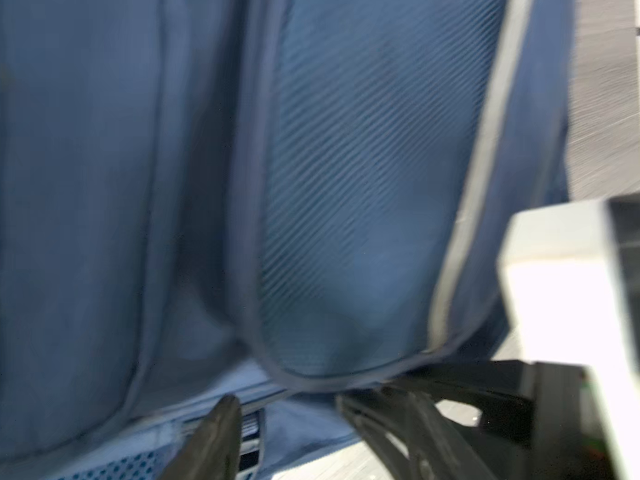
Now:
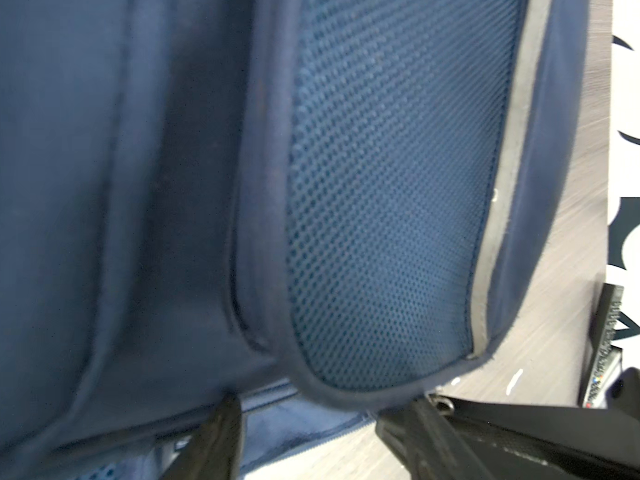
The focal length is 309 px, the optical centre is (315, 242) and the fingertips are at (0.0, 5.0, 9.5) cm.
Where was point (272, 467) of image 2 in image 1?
[294, 472]
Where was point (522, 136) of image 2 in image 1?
[490, 164]
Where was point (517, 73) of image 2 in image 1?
[487, 105]
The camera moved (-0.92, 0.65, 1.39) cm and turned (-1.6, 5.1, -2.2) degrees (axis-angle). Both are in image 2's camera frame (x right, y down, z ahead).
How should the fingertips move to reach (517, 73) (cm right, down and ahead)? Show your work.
Same point in image 1: (487, 105)
Lens distortion: small
Corrected for the turn = (487, 105) rotated by (1.6, -5.1, 2.2) degrees = (459, 107)
Parallax in x = 459 − 517 = -58 px
Pixels from centre = 459 − 315 = 144 px
Depth = (focal length × move right − pixels from centre × move ahead) / parallax = (309 × (-0.92) − 144 × 1.39) / (-58) = (-284.28 − 200.16) / (-58) = -484.44 / (-58) = 8.4 cm
Right of the camera ≈ 5.4 cm
Down from the camera ≈ -4.3 cm
Offset = (right, down, depth) − fingertips = (5.4, -4.3, 8.4) − (0.0, 5.0, 9.5) = (5.4, -9.3, -1.1) cm
Between the fingers? no
